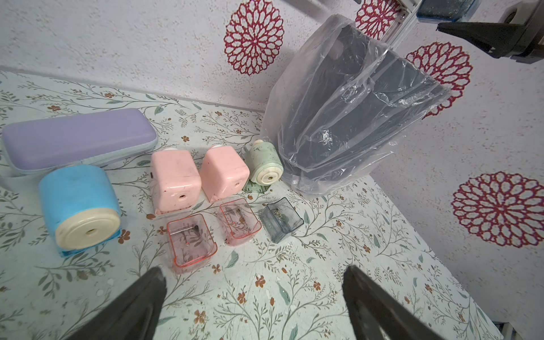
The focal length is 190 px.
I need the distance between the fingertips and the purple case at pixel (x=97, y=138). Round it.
30 centimeters
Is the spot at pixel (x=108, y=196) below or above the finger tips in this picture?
above
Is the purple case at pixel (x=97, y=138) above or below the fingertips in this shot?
above
